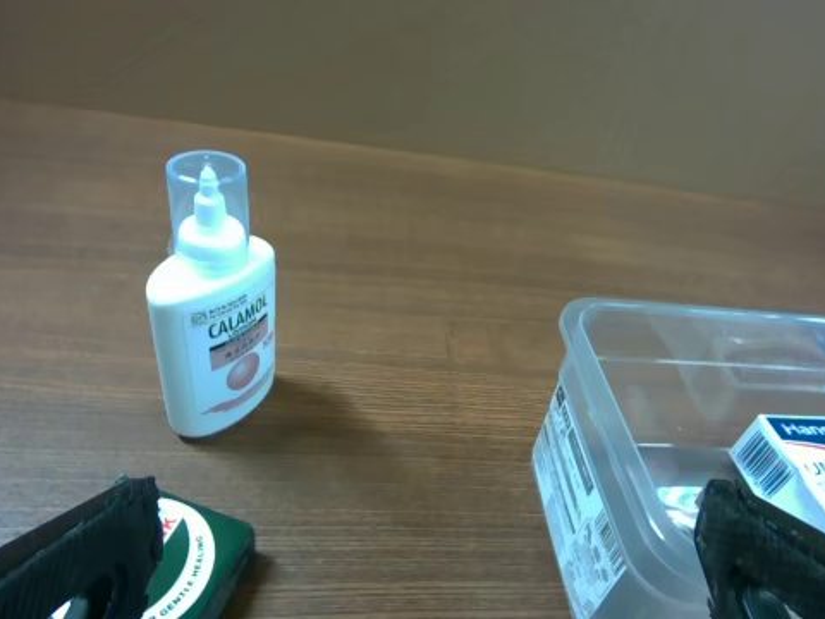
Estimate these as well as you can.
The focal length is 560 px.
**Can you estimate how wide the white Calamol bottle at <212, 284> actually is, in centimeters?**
Approximately 5.7cm.

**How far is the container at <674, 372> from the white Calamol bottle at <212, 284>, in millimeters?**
Approximately 229mm.

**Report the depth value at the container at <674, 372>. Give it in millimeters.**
Approximately 289mm.

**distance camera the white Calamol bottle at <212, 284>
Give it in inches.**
Approximately 9.0in.

